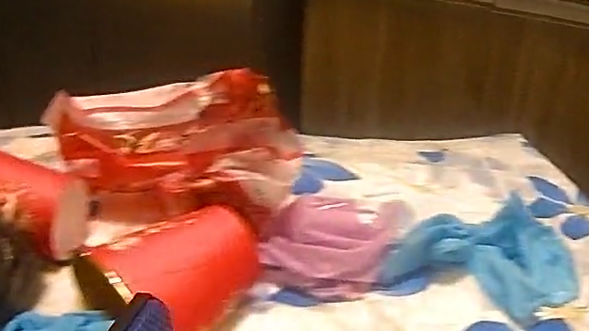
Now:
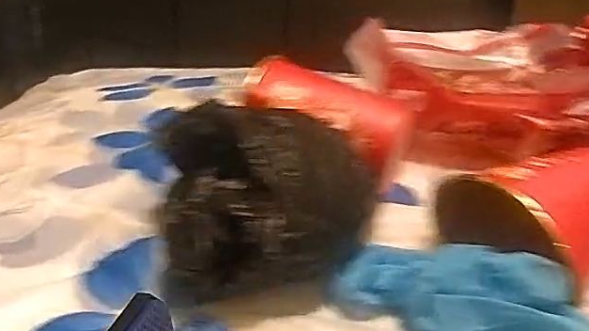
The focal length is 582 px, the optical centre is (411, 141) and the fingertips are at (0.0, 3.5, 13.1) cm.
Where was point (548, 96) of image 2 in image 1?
[194, 155]
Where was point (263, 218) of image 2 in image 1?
out of view
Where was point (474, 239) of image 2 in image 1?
[98, 304]
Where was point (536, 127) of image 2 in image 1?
[170, 190]
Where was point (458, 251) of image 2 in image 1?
[70, 319]
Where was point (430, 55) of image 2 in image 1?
[122, 117]
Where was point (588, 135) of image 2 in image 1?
[223, 192]
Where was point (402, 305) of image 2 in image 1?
out of view
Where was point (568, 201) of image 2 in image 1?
[173, 267]
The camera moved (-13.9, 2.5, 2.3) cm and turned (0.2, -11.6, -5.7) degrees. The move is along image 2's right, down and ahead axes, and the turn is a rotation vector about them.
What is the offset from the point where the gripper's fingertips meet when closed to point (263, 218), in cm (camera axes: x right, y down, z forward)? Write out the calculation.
Same point in image 1: out of view, so can't triangulate
Depth ~ 20.8 cm
Right of the camera = (x - centre x) * depth / focal length = (263 - 411) * 20.8 / 582 = -5.3 cm
Down from the camera = (y - centre y) * depth / focal length = (218 - 141) * 20.8 / 582 = 2.8 cm
From the fingertips = (right, down, depth) - fingertips = (-5.3, 2.8, 20.8) - (0.0, 3.5, 13.1) = (-5.3, -0.7, 7.7) cm
Between the fingers? no
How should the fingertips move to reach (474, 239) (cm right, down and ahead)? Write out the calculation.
Same point in image 1: (98, 304)
Lens distortion: too large to triangulate
Depth ~ 25.8 cm
Right of the camera = (x - centre x) * depth / focal length = (474 - 411) * 25.8 / 582 = 2.8 cm
Down from the camera = (y - centre y) * depth / focal length = (239 - 141) * 25.8 / 582 = 4.3 cm
From the fingertips = (right, down, depth) - fingertips = (2.8, 4.3, 25.8) - (0.0, 3.5, 13.1) = (2.8, 0.8, 12.7) cm
Between the fingers? no
